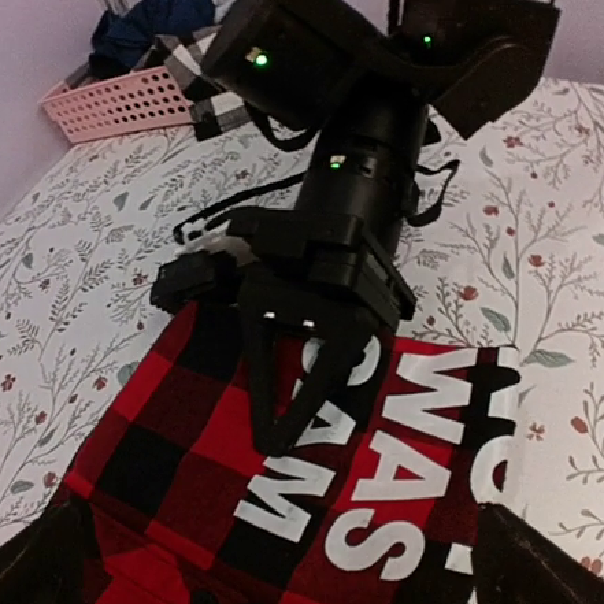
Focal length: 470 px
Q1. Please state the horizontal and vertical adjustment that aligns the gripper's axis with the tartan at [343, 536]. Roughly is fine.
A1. 3cm to the right, then 7cm down.

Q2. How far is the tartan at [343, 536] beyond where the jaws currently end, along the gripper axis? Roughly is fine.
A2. 5cm.

